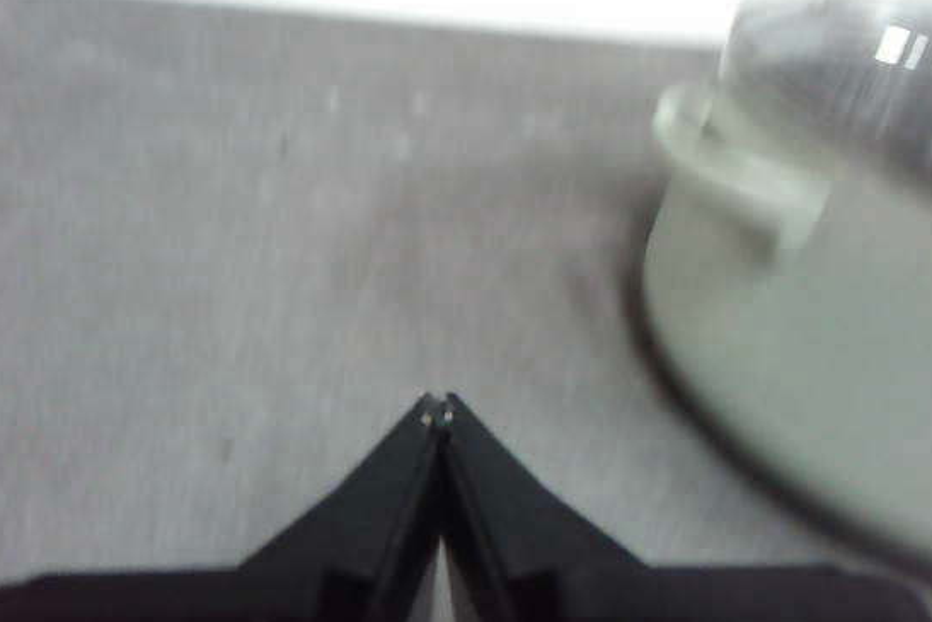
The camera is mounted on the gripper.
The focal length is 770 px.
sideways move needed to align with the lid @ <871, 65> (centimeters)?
Roughly 20.3 centimeters to the right.

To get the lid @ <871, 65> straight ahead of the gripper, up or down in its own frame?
Move the gripper up.

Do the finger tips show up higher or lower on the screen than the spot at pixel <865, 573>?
In the shot, the finger tips appear higher than the spot at pixel <865, 573>.

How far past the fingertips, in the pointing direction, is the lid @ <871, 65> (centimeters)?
Still 26.0 centimeters.

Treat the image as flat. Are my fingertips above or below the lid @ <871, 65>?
The fingertips appear below the lid @ <871, 65> in the image.

